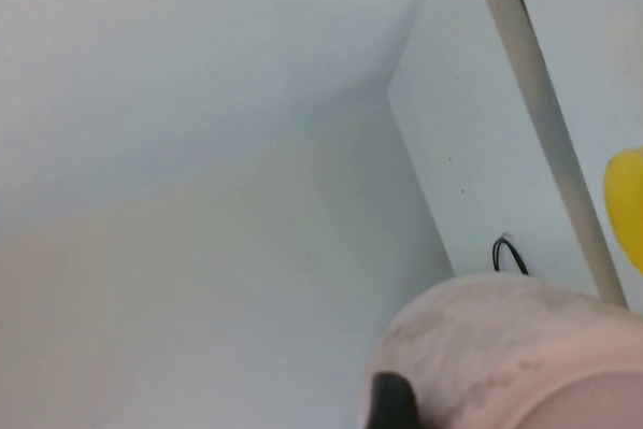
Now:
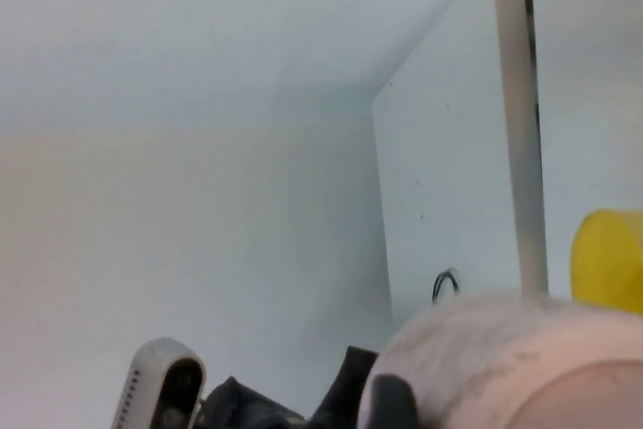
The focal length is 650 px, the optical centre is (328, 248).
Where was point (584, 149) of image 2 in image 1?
[599, 87]
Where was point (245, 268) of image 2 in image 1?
[307, 284]
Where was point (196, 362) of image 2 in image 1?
moved
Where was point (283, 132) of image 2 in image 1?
[308, 145]
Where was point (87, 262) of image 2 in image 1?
[160, 317]
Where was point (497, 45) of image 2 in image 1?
[488, 6]
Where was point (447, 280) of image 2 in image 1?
[503, 245]
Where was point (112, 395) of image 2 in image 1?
out of view
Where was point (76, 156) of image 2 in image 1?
[124, 221]
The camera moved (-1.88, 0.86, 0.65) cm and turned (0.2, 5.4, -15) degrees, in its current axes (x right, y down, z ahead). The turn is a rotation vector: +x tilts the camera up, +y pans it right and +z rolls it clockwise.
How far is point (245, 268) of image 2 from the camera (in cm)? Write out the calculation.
Match in image 1: (307, 284)
Lens distortion: small
Without the rotation = (307, 284) rotated by (-0.2, -5.4, 15) degrees = (237, 272)
Shift in x = 237 - 245 = -8 px, too small to triangulate
Depth ~ 134.0 cm
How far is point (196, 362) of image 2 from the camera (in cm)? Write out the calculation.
Match in image 1: it moved, so can't triangulate
Depth ~ 28.4 cm
